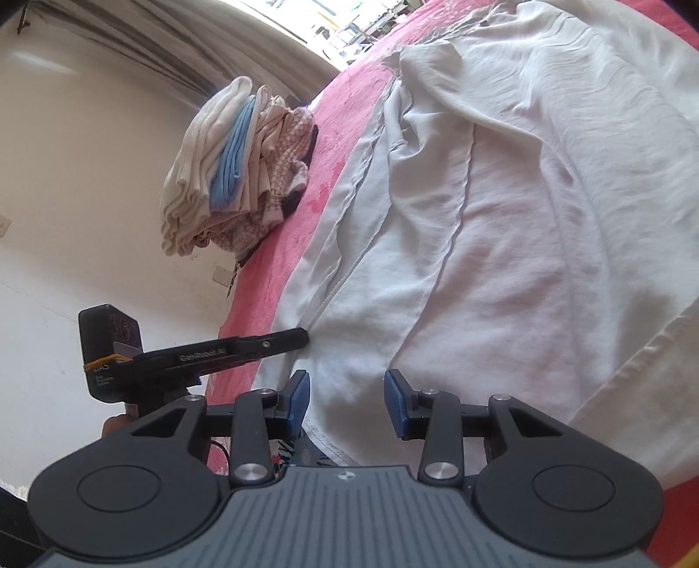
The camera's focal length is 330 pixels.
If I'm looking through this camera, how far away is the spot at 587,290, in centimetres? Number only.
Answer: 13.5
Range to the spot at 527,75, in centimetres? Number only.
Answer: 21.8
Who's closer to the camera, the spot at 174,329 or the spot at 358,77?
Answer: spot at 358,77
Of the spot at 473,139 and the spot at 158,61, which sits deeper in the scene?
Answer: spot at 158,61
